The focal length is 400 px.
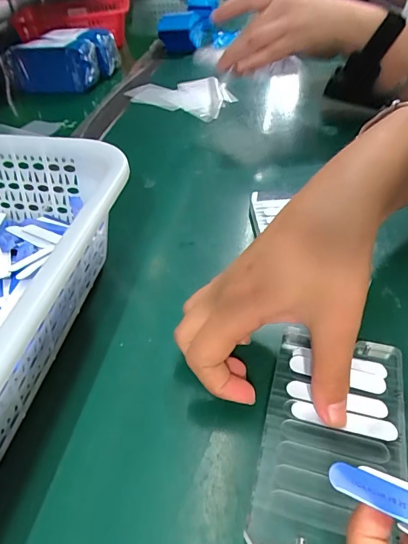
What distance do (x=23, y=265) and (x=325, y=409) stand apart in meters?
0.201

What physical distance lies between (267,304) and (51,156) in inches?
8.07

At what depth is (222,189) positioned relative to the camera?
1.272 feet

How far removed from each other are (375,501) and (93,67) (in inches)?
24.92

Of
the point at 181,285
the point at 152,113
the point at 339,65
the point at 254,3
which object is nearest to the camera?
the point at 181,285

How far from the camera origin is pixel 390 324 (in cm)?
26.0

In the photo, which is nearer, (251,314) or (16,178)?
(251,314)

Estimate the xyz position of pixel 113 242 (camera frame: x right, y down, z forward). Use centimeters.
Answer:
(-7.8, -2.5, 34.2)

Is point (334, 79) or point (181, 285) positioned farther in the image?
point (334, 79)

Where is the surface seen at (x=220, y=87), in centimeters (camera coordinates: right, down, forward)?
(2.2, -24.4, 54.0)

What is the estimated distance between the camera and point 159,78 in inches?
23.82

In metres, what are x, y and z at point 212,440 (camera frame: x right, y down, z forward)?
(0.004, 0.091, 0.210)

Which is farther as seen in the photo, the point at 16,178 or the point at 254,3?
the point at 254,3

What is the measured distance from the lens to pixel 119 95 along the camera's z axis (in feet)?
1.872

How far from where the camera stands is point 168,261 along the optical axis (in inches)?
12.70

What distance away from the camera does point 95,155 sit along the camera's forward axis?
28.7 centimetres

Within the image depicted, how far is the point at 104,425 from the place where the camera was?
21.9 cm

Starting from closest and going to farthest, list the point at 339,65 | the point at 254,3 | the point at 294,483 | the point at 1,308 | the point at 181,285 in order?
the point at 294,483
the point at 1,308
the point at 181,285
the point at 254,3
the point at 339,65

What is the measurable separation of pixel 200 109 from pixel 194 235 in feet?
0.839

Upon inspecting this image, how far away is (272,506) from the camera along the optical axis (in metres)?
0.176

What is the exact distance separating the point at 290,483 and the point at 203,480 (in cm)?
4.3

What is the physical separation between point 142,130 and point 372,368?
1.251ft

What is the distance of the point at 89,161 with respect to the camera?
28.9 centimetres
